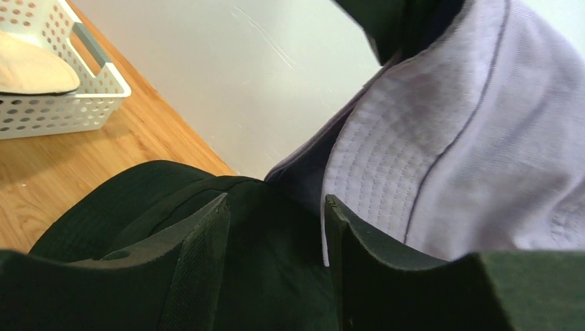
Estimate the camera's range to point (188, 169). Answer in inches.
That's 11.2 inches.
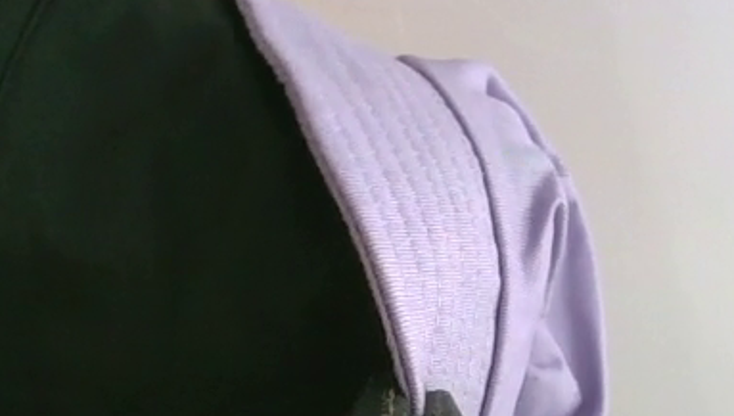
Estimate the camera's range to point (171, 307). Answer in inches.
That's 5.3 inches.
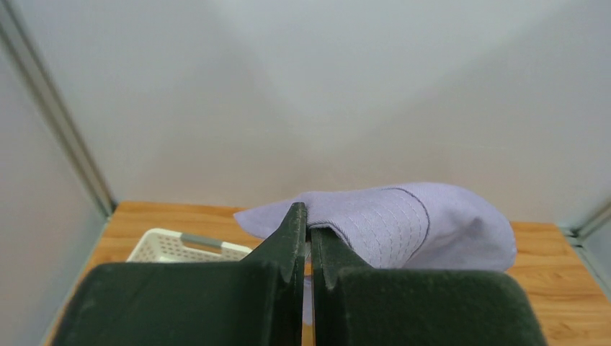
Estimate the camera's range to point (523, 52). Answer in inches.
That's 19.3 inches.
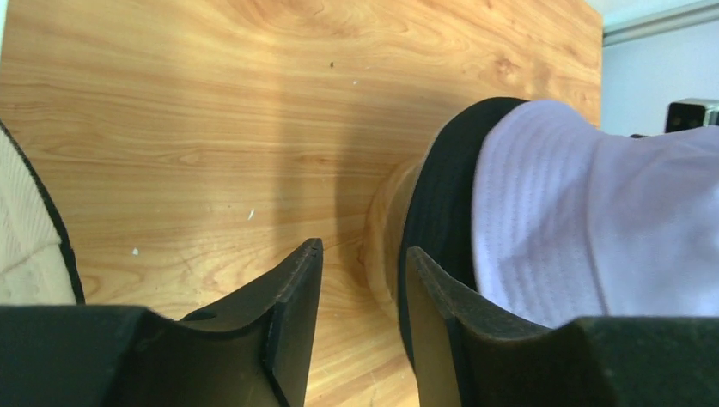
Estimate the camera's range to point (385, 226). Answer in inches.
That's 10.8 inches.
